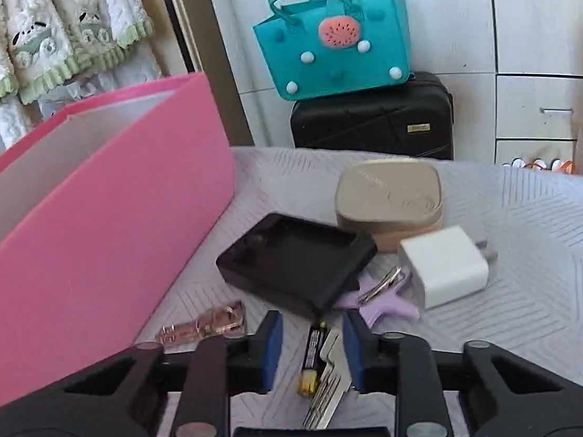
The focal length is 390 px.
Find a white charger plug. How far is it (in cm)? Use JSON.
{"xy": [446, 265], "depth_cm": 20.6}
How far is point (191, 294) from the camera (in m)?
0.255
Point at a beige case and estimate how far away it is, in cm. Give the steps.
Location: (389, 200)
Edge pixels: (334, 205), (442, 205)
Size in the image = 442 - 334 = 108 px
Real size ≈ 7.0 cm
Distance from the camera = focal length × real size / size in the image = 390 × 7.0 / 108 = 25.3 cm
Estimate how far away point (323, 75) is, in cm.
79.2
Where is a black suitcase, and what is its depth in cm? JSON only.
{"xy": [373, 116], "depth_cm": 78.6}
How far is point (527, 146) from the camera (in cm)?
95.8
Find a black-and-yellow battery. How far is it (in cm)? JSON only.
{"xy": [312, 359], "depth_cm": 19.2}
